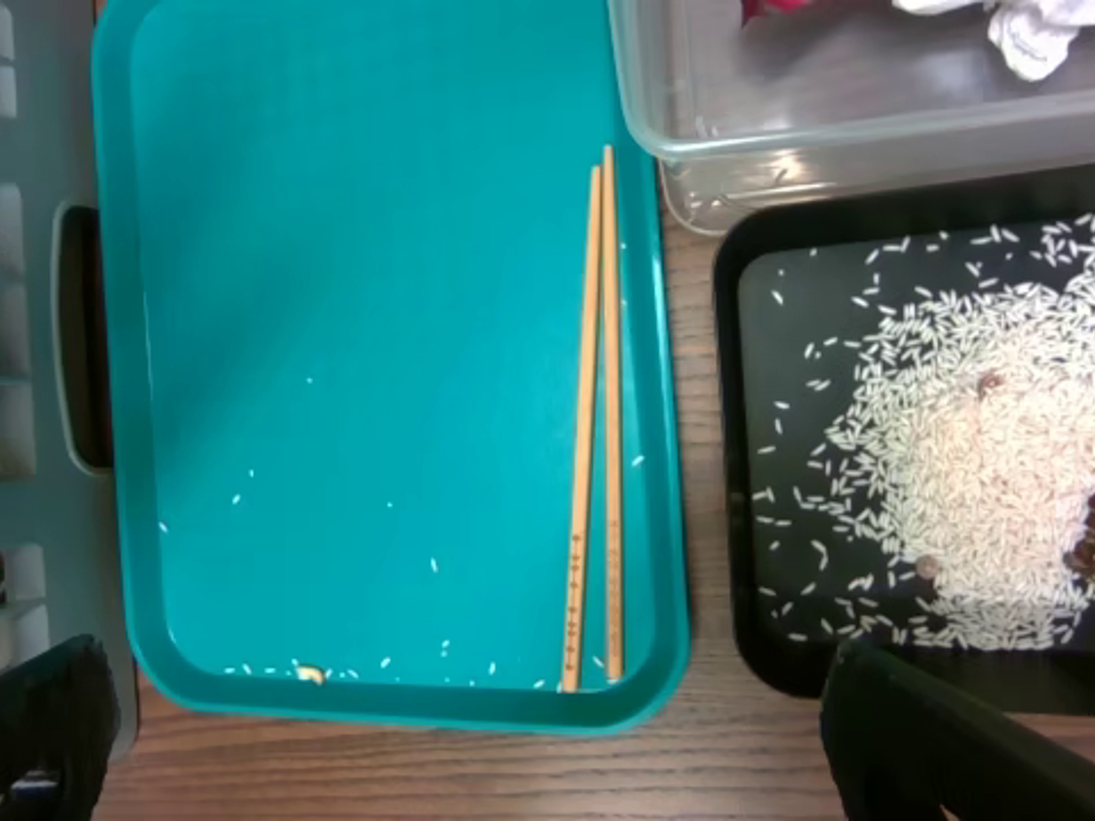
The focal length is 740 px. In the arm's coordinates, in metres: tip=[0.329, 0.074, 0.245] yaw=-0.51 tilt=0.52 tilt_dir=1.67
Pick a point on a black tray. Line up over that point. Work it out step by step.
Black tray: at (1077, 680)
Where the gripper would land: (639, 482)
Gap right in the image ≈ 0.161 m
Gap up in the image ≈ -0.066 m
Image right, in the arm's axes = (cos(yaw), sin(yaw)) = (cos(-0.51), sin(-0.51)) = (0.873, -0.488)
Image up, in the arm's axes = (-sin(yaw), cos(yaw)) = (0.488, 0.873)
Move = gap right · image right + gap up · image up = 0.161 · (0.873, -0.488) + (-0.066) · (0.488, 0.873) = (0.108, -0.136) m
New position = tip + move = (0.329, 0.074) + (0.108, -0.136) = (0.437, -0.062) m
Length of the move = √(0.108² + (-0.136)²) = 0.174 m
Already lined up (within 0.02 m)? 0.174 ≥ 0.02, so no
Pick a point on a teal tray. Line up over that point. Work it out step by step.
Teal tray: at (352, 144)
Where the gripper would land: (639, 482)
Gap right in the image ≈ -0.146 m
Gap up in the image ≈ 0.166 m
Image right, in the arm's axes = (cos(yaw), sin(yaw)) = (cos(-0.51), sin(-0.51)) = (0.873, -0.488)
Image up, in the arm's axes = (-sin(yaw), cos(yaw)) = (0.488, 0.873)
Move = gap right · image right + gap up · image up = -0.146 · (0.873, -0.488) + 0.166 · (0.488, 0.873) = (-0.046, 0.216) m
New position = tip + move = (0.329, 0.074) + (-0.046, 0.216) = (0.283, 0.290) m
Length of the move = √((-0.046)² + 0.216²) = 0.221 m
Already lined up (within 0.02 m)? 0.221 ≥ 0.02, so no
